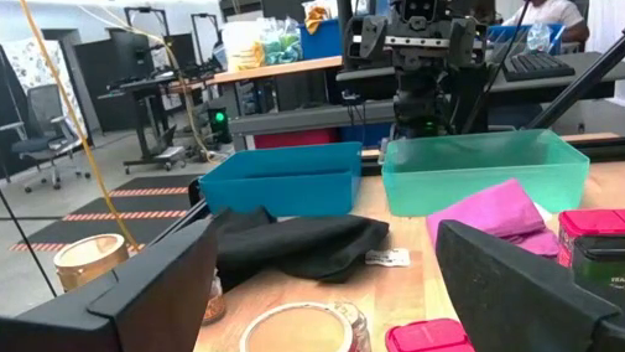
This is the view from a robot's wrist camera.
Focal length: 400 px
How far off is the tan cylinder at x=303, y=346 from whoever took this picture? I need it in centimetres. No need to be exact. Just the number. 20
